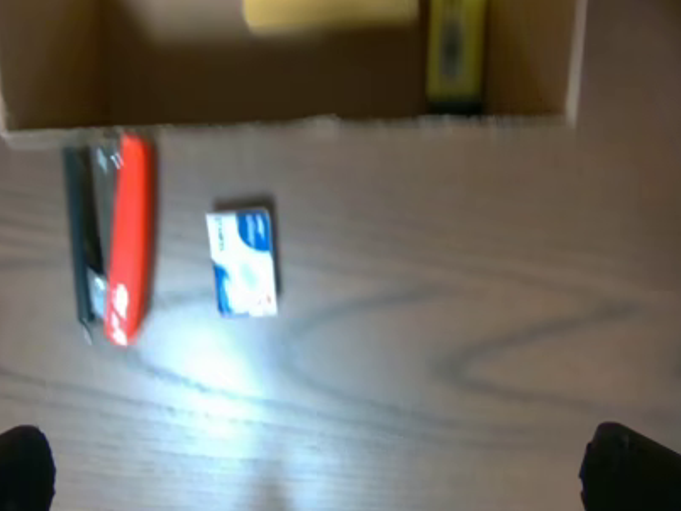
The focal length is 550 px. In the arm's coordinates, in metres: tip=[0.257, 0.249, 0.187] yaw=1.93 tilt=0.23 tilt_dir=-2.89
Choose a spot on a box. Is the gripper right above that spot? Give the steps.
Box: pixel (122, 44)
Going straight down, the gripper lands at: (304, 258)
Gap right in the image ~ -0.087 m
Gap up in the image ~ 0.104 m
Image right, in the arm's axes = (cos(yaw), sin(yaw)) = (cos(1.93), sin(1.93)) = (-0.352, 0.936)
Image up, in the arm's axes = (-sin(yaw), cos(yaw)) = (-0.936, -0.352)
Move = gap right * image right + gap up * image up = -0.087 * (-0.352, 0.936) + 0.104 * (-0.936, -0.352) = (-0.067, -0.118) m
New position = tip + move = (0.257, 0.249) + (-0.067, -0.118) = (0.190, 0.131) m
Distance to move = sqrt((-0.067)**2 + (-0.118)**2) = 0.136 m
Lined up (within 0.02 m)? 0.136 >= 0.02, so no
